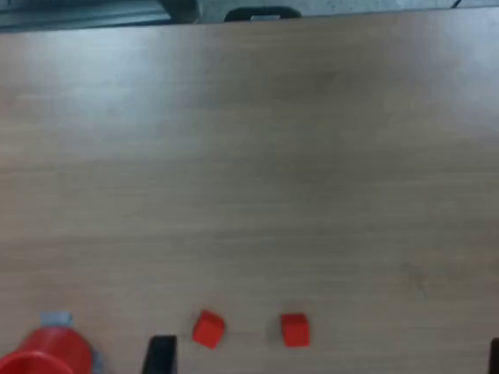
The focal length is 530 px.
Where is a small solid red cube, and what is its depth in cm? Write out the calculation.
Pixel: (210, 325)
Opposite edges: (201, 344), (216, 314)
Size in the image = √((216 − 201)² + (344 − 314)²) = 34 px
Real size ≈ 3.4 cm
Depth = focal length × real size / size in the image = 530 × 3.4 / 34 = 53.0 cm
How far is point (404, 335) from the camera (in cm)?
57.4
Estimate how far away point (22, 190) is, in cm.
55.2
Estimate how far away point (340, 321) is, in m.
0.572
